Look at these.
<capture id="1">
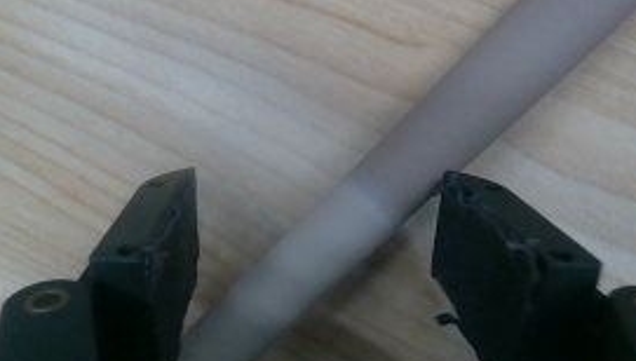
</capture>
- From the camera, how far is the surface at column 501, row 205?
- 0.084 m
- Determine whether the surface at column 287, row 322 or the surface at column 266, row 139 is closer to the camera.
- The surface at column 287, row 322
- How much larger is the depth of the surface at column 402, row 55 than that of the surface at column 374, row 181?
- 0.025 m
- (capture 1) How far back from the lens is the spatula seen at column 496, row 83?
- 0.121 m
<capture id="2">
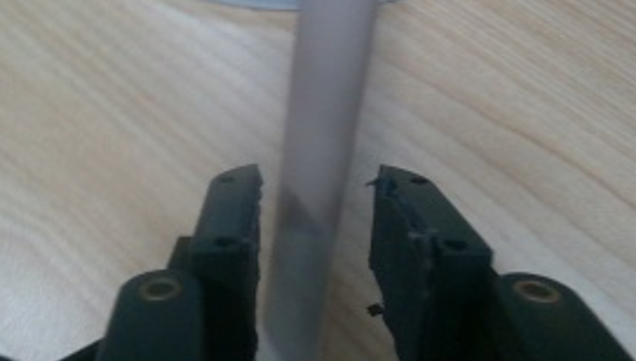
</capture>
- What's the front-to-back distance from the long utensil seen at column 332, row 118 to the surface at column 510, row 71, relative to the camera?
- 0.034 m
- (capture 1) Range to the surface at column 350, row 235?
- 0.108 m
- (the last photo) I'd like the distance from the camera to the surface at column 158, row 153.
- 0.143 m
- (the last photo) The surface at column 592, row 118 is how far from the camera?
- 0.158 m
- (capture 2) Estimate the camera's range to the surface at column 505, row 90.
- 0.159 m
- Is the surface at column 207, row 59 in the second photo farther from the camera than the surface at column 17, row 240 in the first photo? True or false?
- True
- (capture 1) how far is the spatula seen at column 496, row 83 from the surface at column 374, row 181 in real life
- 0.038 m
